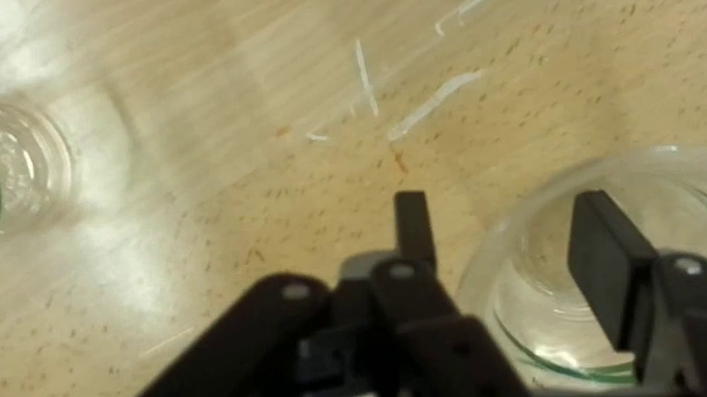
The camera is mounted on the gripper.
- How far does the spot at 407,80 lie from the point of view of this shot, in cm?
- The camera is 24.6 cm from the spot at 407,80.
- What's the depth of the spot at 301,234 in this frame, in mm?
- Roughly 264 mm from the viewpoint.
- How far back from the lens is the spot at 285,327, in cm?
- It's roughly 11.0 cm from the lens.
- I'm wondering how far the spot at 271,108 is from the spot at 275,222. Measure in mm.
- They're about 44 mm apart.
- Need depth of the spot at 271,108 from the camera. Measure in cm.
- The spot at 271,108 sits about 25.5 cm away.
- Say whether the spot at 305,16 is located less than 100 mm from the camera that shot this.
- nope
